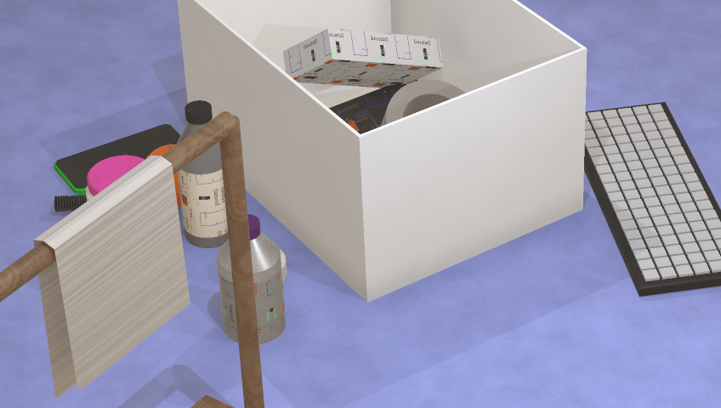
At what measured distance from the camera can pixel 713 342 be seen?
2299mm

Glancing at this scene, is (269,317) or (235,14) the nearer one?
(269,317)

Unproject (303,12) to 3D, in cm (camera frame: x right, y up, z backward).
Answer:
(-7.1, 23.7, -265.3)

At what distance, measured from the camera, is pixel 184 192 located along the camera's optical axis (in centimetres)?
244.1

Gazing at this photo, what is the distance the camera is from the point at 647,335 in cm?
231.4

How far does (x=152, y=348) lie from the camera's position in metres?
2.329

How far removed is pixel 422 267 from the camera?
94.57 inches

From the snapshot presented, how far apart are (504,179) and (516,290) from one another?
0.125 m

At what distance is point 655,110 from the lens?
264.0 cm

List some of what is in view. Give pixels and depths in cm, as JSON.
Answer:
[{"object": "box", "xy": [362, 59], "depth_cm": 251.1}, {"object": "bottle", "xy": [202, 186], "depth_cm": 242.3}]

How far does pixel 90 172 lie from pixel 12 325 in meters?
0.196

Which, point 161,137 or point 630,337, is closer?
point 630,337

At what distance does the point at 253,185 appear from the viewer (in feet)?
8.333

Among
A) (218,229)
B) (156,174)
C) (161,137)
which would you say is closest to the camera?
(156,174)

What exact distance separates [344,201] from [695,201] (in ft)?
1.413

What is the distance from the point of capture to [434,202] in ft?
7.749

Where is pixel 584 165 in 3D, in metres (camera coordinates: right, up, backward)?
(0.267, 0.046, -2.562)

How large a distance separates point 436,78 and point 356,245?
408 millimetres
